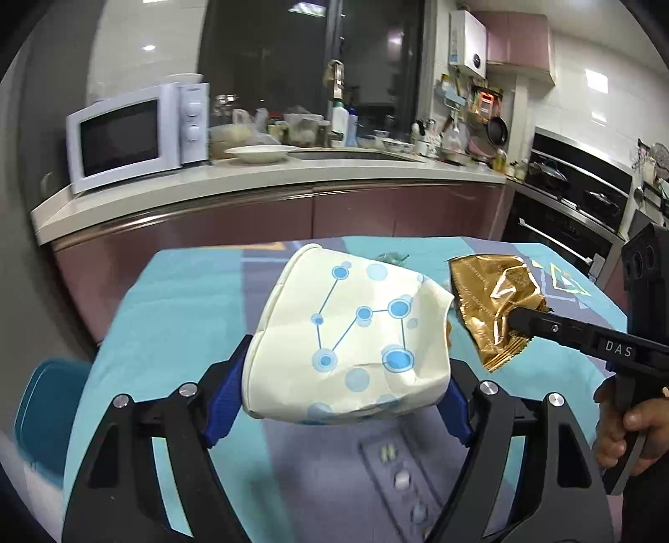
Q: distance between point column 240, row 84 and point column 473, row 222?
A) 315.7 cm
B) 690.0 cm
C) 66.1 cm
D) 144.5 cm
D)
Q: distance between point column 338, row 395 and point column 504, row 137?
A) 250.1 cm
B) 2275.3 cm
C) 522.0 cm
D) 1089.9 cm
A)
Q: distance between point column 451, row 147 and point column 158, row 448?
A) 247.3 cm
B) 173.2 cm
B)
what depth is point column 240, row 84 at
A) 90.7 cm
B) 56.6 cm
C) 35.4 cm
A)
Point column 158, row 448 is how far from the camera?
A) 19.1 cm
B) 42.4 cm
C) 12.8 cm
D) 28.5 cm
C)
